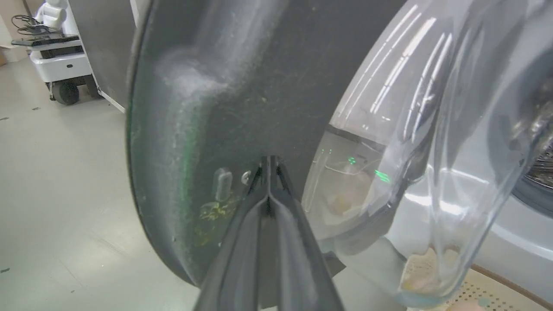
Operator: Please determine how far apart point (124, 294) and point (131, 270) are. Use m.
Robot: 0.063 m
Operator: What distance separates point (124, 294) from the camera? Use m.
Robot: 0.529 m
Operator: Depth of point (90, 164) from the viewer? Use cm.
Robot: 98.0 cm
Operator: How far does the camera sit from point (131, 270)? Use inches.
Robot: 22.8 in
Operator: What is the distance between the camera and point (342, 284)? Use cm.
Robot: 54.3 cm
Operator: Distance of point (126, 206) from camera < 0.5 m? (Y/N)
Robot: N
